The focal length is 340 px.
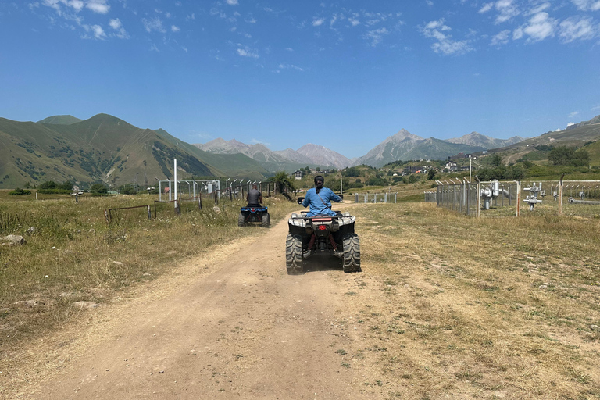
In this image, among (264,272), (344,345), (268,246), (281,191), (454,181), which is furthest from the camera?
(281,191)

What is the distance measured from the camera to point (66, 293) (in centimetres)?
639

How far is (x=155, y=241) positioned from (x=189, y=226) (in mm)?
2829

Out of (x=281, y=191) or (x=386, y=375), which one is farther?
(x=281, y=191)

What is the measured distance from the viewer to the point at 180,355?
4.07 meters

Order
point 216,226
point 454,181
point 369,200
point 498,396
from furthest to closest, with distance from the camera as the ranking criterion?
point 369,200 > point 454,181 > point 216,226 > point 498,396

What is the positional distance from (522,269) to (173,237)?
1091 centimetres

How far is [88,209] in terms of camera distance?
1959 centimetres

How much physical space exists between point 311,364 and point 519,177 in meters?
88.7

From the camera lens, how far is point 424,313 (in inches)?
207

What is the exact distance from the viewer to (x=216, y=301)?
20.0 feet

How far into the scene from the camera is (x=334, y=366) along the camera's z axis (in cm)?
379

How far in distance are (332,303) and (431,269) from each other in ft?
10.8

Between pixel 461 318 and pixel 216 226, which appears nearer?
pixel 461 318

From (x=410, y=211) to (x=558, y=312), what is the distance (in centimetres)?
2021

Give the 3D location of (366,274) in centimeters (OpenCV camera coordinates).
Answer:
(148, 167, 766)

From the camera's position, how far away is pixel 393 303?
226 inches

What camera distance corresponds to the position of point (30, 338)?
4602 millimetres

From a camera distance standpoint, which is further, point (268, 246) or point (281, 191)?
point (281, 191)

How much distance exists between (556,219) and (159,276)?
1626 cm

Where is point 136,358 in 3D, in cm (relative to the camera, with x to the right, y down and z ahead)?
(-193, 188, 403)

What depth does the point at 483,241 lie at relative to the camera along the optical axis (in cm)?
1150

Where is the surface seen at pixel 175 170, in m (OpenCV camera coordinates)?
(-7.97, -1.87, 21.84)
